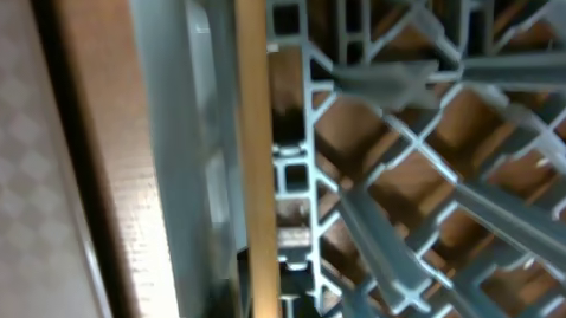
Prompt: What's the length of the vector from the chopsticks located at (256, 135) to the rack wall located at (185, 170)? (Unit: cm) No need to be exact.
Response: 2cm.

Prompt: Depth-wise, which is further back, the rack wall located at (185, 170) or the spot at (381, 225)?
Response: The spot at (381, 225).

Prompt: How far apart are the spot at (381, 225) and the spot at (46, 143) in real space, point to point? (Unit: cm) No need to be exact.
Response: 15cm.

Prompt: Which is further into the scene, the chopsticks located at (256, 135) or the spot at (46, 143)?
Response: The spot at (46, 143).

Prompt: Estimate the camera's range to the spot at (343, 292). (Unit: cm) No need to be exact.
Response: 19cm.

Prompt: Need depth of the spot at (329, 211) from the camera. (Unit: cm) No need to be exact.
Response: 18cm.

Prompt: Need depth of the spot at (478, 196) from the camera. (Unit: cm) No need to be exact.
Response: 16cm.

